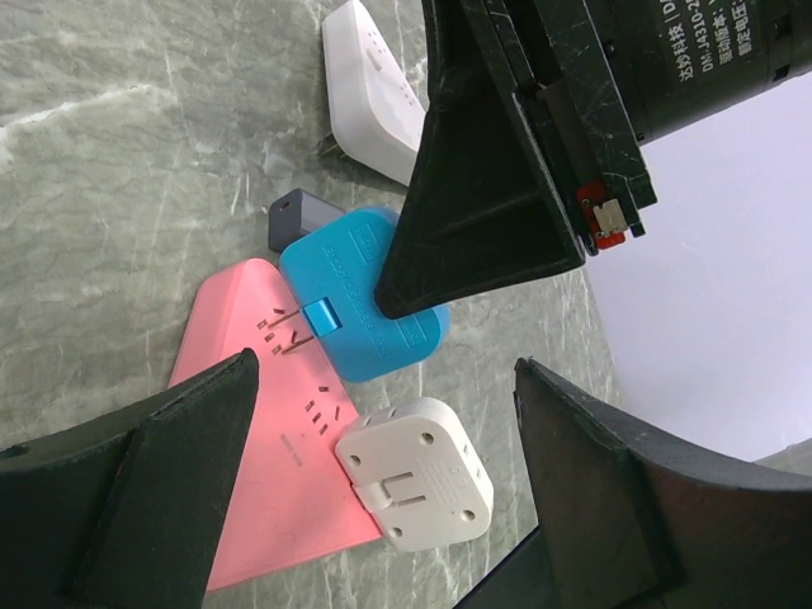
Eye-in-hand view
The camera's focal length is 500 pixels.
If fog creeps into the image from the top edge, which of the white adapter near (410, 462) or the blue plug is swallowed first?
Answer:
the blue plug
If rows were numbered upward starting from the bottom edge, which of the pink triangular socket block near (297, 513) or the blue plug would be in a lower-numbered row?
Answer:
the pink triangular socket block
